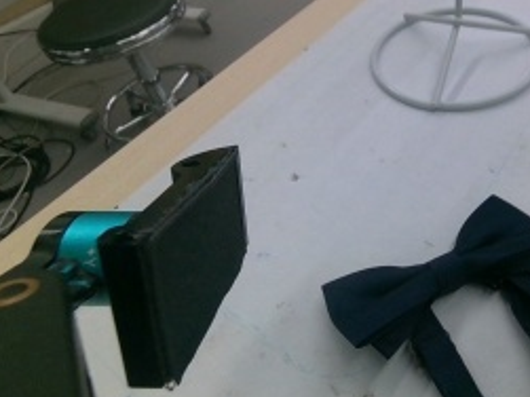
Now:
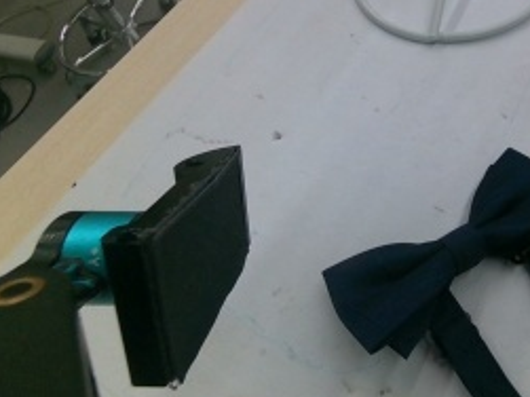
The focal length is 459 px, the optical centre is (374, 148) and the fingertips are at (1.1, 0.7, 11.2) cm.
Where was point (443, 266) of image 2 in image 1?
[426, 284]
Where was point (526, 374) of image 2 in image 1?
[496, 388]
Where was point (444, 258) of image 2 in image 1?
[428, 278]
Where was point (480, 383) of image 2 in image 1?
[453, 389]
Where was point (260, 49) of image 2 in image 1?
[288, 108]
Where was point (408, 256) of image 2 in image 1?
[396, 275]
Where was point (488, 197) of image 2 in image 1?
[472, 231]
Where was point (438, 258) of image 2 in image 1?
[422, 277]
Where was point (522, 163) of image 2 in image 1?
[504, 206]
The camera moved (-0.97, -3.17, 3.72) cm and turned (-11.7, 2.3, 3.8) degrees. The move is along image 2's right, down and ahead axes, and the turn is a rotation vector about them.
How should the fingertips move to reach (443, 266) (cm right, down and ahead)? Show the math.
Same point in image 1: (426, 284)
Lens distortion: small
Without the rotation = (426, 284) rotated by (11.7, -2.3, -3.8) degrees = (411, 183)
Parallax in y = 183 - 266 = -83 px
Pixels from centre = 183 - 148 = 35 px
Depth = (focal length · move down - pixels from centre · move ahead) / parallax = (459 · (-3.17) - 35 · 3.72) / (-83) = (-1455.03 - 130.2) / (-83) = -1585.23 / (-83) = 19.1 cm
Right of the camera = (x - centre x) · depth / focal length = (443 - 374) · 19.1 / 459 = 2.9 cm
Down from the camera = (y - centre y) · depth / focal length = (266 - 148) · 19.1 / 459 = 4.9 cm
Offset = (right, down, depth) - fingertips = (2.9, 4.9, 19.1) - (1.1, 0.7, 11.2) = (1.8, 4.2, 7.9) cm
Between the fingers? no
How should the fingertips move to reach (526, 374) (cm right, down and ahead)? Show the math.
Same point in image 1: (496, 388)
Lens distortion: small
Without the rotation = (496, 388) rotated by (11.7, -2.3, -3.8) degrees = (479, 270)
Parallax in y = 270 - 374 = -104 px
Pixels from centre = 270 - 148 = 122 px
Depth = (focal length · move down - pixels from centre · move ahead) / parallax = (459 · (-3.17) - 122 · 3.72) / (-104) = (-1455.03 - 453.84) / (-104) = -1908.87 / (-104) = 18.4 cm
Right of the camera ≈ 6.2 cm
Down from the camera ≈ 9.2 cm
Offset = (right, down, depth) - fingertips = (6.2, 9.2, 18.4) - (1.1, 0.7, 11.2) = (5.1, 8.5, 7.2) cm
Between the fingers? no
